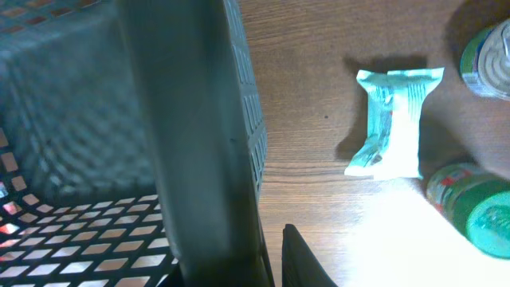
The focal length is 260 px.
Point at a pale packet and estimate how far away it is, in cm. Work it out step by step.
Location: (386, 160)
Endpoints: (386, 179), (400, 71)
Size in the image = √((400 − 386)² + (179 − 71)²) = 109 px
Physical size ≈ 11.5 cm
Distance = focal length × physical size / size in the image = 260 × 11.5 / 109 = 27.4 cm
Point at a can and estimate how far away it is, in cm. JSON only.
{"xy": [468, 192], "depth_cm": 23.7}
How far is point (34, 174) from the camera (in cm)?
38.9
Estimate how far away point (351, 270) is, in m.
0.349
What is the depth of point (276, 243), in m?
0.361
